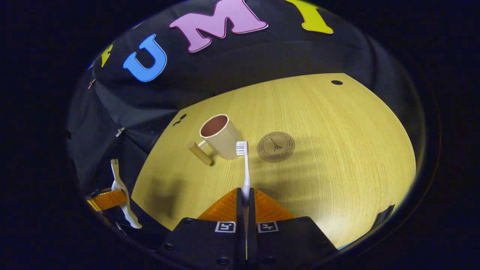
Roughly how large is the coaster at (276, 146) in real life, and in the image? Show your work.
Physical span ≈ 9.3 cm
Opposite edges: (257, 146), (294, 146)
Apparent span = 294 - 257 = 37 px
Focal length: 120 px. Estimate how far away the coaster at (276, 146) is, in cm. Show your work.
Depth = focal length × physical span / apparent span = 120 × 9.3 / 37 = 30.2 cm
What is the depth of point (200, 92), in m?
0.63
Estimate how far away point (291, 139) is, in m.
0.28
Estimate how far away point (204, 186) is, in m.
0.29
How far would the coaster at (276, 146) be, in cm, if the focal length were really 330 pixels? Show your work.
Depth = focal length × physical span / apparent span = 330 × 9.3 / 37 = 82.9 cm
